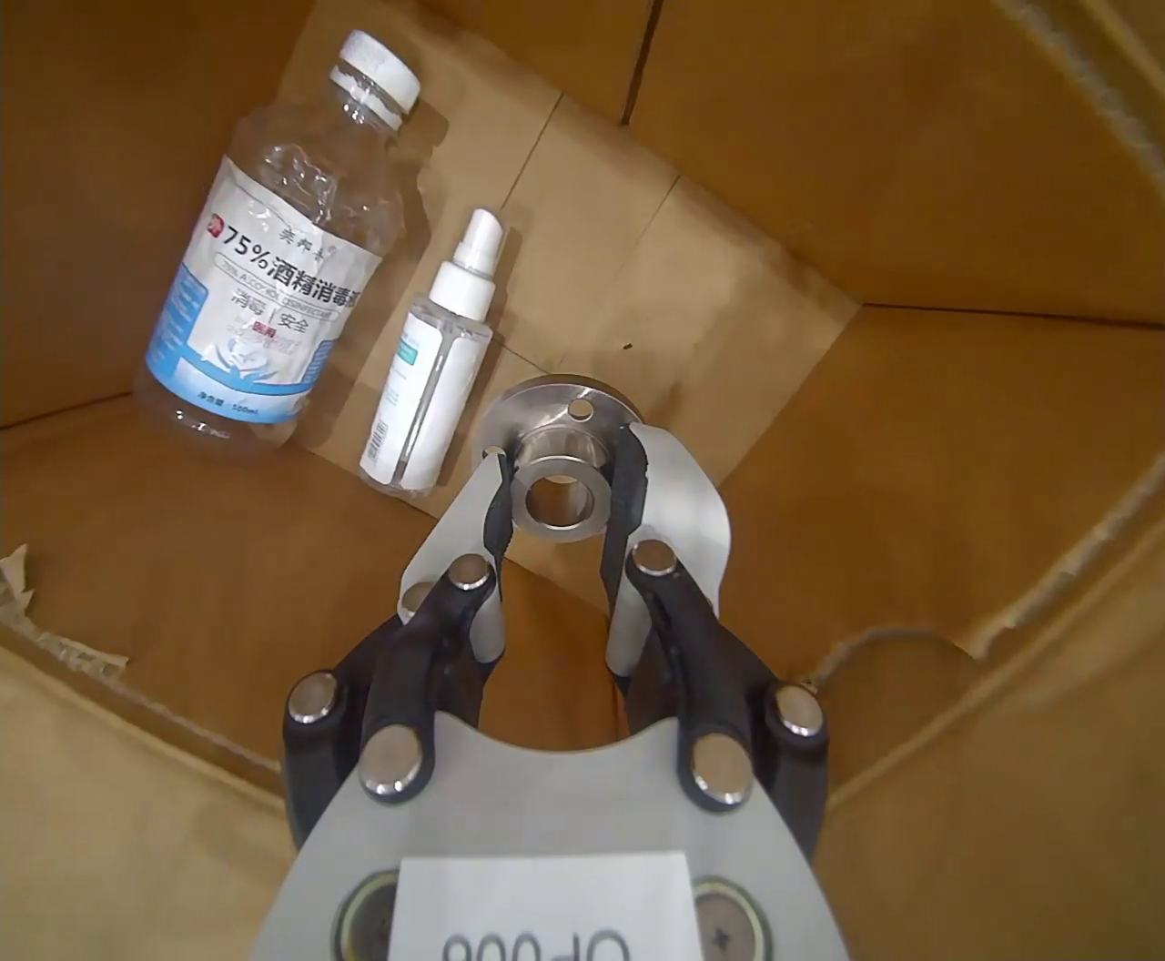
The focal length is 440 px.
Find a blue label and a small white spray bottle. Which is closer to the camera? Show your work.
Blue label: pixel (263, 299), depth: about 16.2 cm
Small white spray bottle: pixel (437, 362), depth: about 19.7 cm
Depths: 16.2 < 19.7
Answer: blue label
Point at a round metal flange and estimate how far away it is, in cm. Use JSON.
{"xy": [547, 414], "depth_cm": 13.0}
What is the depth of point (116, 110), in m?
0.128
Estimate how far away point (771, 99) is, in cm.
11.2
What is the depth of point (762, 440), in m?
0.232
